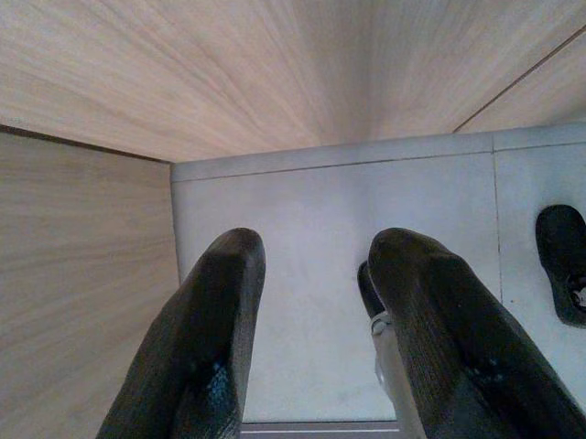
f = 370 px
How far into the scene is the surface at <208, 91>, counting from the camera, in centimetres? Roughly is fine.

Approximately 31 centimetres

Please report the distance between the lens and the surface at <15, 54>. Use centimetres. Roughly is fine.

Approximately 22 centimetres

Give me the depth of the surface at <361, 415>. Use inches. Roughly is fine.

Approximately 28 inches

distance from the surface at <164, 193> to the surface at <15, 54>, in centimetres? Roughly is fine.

Approximately 48 centimetres

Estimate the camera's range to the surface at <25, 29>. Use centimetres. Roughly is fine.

Approximately 20 centimetres

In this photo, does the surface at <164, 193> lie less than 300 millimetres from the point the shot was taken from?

No

